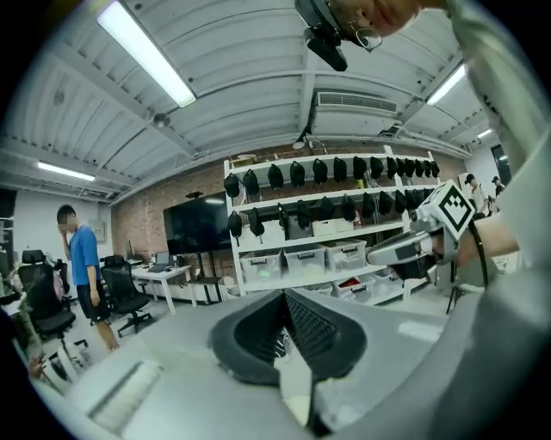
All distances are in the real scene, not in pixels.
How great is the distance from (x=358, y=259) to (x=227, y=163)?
5.722 ft

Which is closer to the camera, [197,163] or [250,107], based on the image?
[250,107]

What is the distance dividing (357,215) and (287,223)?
787 mm

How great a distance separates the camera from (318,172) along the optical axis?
3.907ft

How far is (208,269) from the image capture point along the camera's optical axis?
1.933m

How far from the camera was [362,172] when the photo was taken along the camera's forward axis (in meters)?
1.163

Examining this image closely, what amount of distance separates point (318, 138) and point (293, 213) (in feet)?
4.586

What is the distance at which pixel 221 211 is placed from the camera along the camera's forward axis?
1.482m

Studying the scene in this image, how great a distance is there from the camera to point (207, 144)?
2034 mm

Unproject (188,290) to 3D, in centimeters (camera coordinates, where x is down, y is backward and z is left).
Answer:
(126.1, -197.3, 168.9)

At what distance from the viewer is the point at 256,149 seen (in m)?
1.949

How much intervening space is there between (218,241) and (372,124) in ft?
9.065

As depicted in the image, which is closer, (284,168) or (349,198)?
(349,198)

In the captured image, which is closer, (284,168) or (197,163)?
(284,168)

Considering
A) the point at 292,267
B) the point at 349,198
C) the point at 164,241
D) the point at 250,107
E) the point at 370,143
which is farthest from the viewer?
the point at 164,241

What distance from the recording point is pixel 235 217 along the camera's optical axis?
1.211 m

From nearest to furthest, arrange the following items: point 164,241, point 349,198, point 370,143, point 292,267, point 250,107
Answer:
point 349,198 < point 292,267 < point 250,107 < point 370,143 < point 164,241

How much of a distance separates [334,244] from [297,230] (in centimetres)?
56.3

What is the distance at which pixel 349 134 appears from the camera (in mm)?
1729

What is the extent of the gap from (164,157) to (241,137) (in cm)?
166.1

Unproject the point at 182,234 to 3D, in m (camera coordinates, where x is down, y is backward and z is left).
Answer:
(0.162, -1.565, 1.332)

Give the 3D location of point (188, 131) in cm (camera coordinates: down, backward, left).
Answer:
(-145.1, -157.8, 143.3)

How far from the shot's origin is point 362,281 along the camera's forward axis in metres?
1.191
